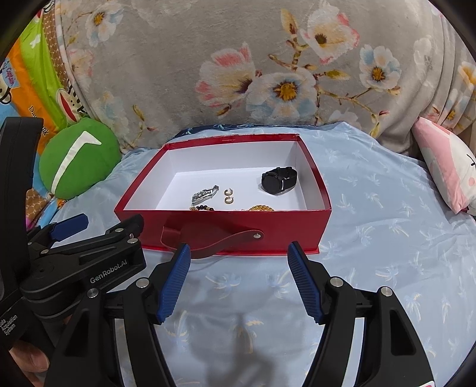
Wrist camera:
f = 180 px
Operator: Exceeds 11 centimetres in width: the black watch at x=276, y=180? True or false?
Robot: False.
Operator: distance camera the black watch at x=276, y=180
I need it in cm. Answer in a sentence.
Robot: The z-distance from the camera to the black watch at x=276, y=180 is 35.1 centimetres.
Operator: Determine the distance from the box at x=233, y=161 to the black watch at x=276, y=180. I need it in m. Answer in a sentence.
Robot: Going straight from the box at x=233, y=161 to the black watch at x=276, y=180 covers 0.140 metres.
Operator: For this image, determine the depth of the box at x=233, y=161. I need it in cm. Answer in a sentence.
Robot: The range from the camera to the box at x=233, y=161 is 44.6 centimetres.
